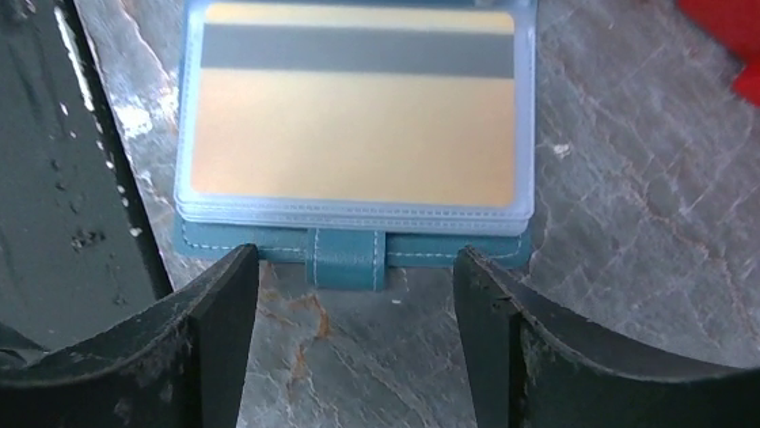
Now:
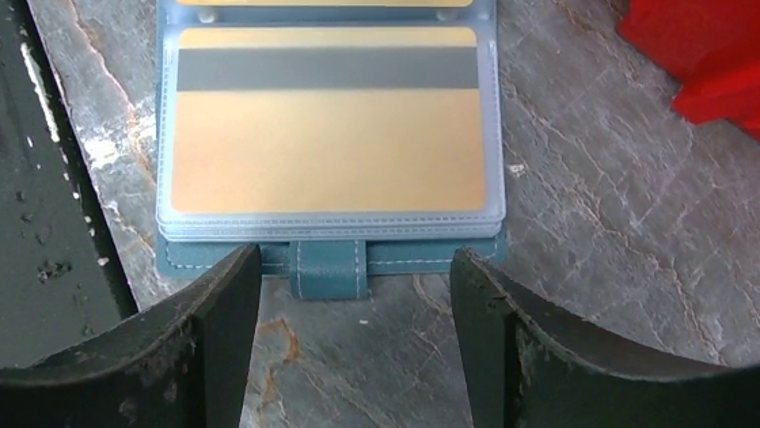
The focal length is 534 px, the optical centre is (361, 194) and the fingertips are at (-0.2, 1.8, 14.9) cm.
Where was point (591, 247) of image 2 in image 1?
[636, 234]
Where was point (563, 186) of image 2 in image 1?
[610, 169]
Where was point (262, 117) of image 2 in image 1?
[285, 99]
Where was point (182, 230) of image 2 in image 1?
[200, 210]
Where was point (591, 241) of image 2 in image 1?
[636, 227]
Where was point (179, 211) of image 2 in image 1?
[198, 191]
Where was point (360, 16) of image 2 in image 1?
out of view
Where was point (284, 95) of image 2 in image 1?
[309, 77]
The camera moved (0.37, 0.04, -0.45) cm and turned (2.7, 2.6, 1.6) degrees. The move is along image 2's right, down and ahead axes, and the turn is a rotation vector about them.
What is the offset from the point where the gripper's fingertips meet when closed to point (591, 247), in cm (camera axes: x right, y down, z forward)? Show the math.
Match in image 1: (636, 234)
Lens distortion: small, but the parallax is too slight for a reliable depth
Estimated depth ≈ 16.6 cm
Right of the camera = (x - centre x) * depth / focal length = (591 - 361) * 16.6 / 534 = 7.1 cm
Down from the camera = (y - centre y) * depth / focal length = (247 - 194) * 16.6 / 534 = 1.6 cm
Offset = (right, down, depth) - fingertips = (7.1, 1.6, 16.6) - (-0.2, 1.8, 14.9) = (7.3, -0.2, 1.7) cm
Would the fingertips close on that exact spot? no
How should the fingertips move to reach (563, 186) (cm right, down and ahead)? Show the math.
Match in image 1: (610, 169)
Lens distortion: small
With the camera's turn undone = (610, 169) rotated by (-2.7, -2.6, -1.6) degrees = (580, 188)
Parallax in x = 580 - 563 = 17 px
Pixels from centre = 580 - 361 = 219 px
Depth = (focal length * move right - pixels from centre * move ahead) / parallax = (534 * 0.37 - 219 * (-0.45)) / 17 = (197.58 - (-98.55)) / 17 = 296.13 / 17 = 17.4 cm
Right of the camera = (x - centre x) * depth / focal length = (563 - 361) * 17.4 / 534 = 6.6 cm
Down from the camera = (y - centre y) * depth / focal length = (186 - 194) * 17.4 / 534 = -0.3 cm
Offset = (right, down, depth) - fingertips = (6.6, -0.3, 17.4) - (-0.2, 1.8, 14.9) = (6.8, -2.1, 2.5) cm
Would the fingertips close on that exact spot? no
